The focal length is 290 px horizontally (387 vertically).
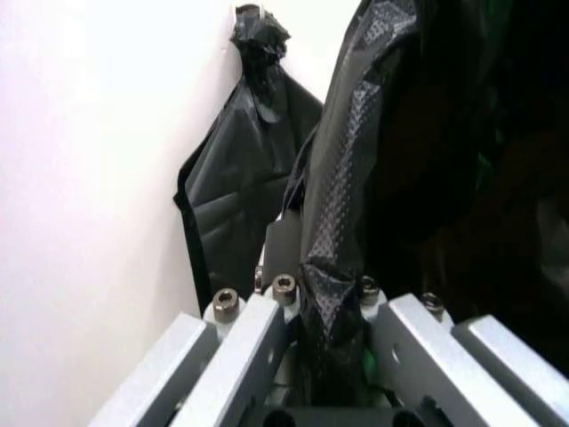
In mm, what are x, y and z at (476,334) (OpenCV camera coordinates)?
(50, 23, 74)

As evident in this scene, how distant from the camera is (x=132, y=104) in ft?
1.099

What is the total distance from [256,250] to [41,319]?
0.768 ft

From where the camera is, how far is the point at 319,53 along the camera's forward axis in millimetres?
494

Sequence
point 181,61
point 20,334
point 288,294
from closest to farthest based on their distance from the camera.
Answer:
point 288,294
point 20,334
point 181,61

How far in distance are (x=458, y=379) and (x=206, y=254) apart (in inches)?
11.56

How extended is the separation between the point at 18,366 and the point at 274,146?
0.339 metres

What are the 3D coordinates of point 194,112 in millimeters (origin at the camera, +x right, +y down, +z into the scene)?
(-115, -101, 375)

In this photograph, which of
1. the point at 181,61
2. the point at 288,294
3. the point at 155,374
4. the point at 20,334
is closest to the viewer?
the point at 155,374

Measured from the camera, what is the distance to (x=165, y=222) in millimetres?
353

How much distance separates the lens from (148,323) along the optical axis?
0.339m

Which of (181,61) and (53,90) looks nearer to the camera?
(53,90)

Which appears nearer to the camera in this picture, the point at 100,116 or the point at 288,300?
the point at 288,300

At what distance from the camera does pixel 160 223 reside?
0.349 metres

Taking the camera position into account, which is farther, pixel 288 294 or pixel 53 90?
pixel 53 90

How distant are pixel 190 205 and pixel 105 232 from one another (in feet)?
0.317

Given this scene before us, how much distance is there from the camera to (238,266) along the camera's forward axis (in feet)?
1.189

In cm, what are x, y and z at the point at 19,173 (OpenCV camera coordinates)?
(-25.8, -3.1, 27.8)

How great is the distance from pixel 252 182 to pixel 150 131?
135 millimetres

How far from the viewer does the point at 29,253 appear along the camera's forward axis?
0.281 m

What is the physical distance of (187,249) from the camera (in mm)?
367

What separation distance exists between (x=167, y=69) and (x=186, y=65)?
25mm

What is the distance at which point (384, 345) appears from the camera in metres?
0.086
